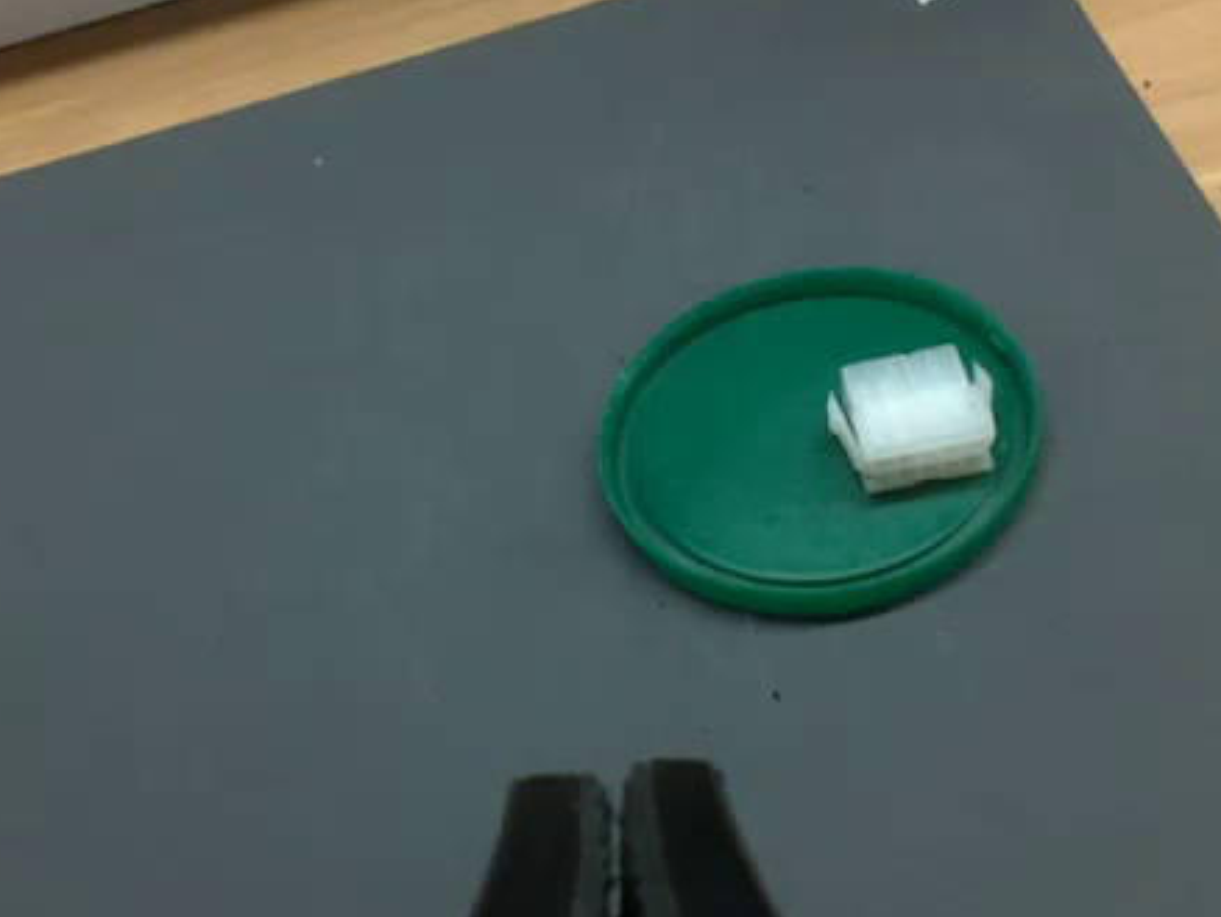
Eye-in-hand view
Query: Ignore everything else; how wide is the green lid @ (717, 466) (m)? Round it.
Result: 0.08 metres
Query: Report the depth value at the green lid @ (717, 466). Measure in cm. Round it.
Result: 34 centimetres
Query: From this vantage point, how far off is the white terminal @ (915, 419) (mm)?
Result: 317 millimetres
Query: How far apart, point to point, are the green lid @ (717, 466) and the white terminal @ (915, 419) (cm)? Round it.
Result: 4 centimetres
